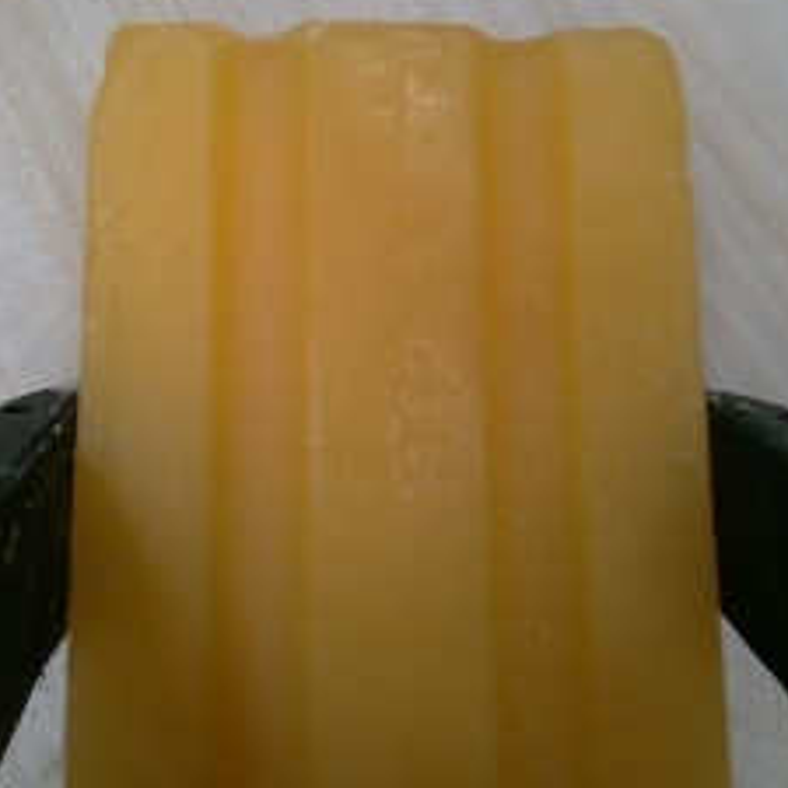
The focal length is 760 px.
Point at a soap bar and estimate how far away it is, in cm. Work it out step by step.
Location: (397, 422)
Edge pixels: (78, 406), (702, 406)
Span in the image = 702 - 78 = 624 px
True span ≈ 6.3 cm
Depth = focal length * true span / span in the image = 760 * 6.3 / 624 = 7.7 cm
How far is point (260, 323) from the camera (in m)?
0.077
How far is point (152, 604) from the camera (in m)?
0.074
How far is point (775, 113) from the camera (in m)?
0.121
